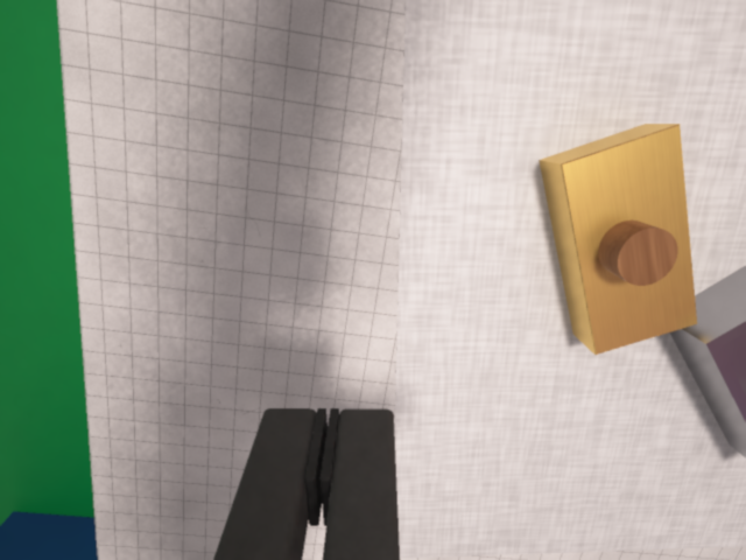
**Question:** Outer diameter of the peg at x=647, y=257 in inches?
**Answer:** 1.0 in

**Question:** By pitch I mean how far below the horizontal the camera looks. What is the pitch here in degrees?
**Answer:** 71°

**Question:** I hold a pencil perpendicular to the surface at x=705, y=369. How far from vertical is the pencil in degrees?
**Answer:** 90°

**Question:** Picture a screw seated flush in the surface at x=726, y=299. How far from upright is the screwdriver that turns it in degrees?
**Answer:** 90°

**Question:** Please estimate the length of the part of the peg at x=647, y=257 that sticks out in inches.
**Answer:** 0.6 in

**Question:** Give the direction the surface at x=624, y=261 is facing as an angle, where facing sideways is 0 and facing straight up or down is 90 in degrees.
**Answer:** 88°

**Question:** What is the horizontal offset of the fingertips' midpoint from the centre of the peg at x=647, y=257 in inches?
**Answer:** 5.1 in

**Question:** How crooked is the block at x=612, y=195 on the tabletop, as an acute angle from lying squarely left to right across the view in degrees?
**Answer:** 72°

